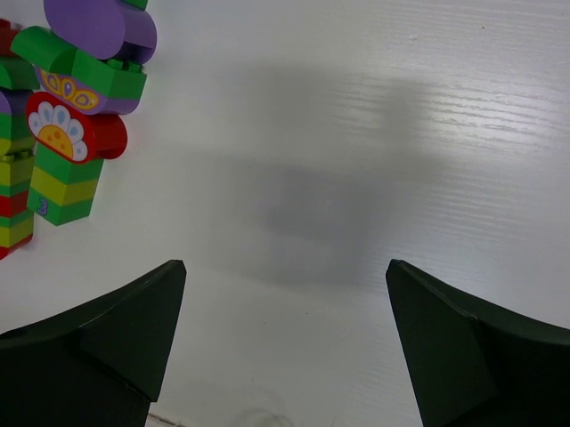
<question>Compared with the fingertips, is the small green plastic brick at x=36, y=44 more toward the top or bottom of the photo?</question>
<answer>Top.</answer>
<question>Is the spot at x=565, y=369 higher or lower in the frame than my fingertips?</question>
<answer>Lower.</answer>
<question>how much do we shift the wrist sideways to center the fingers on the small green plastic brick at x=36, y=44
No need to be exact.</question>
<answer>Left: 0.16 metres.</answer>
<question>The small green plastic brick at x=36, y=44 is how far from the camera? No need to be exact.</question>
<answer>0.22 metres.</answer>
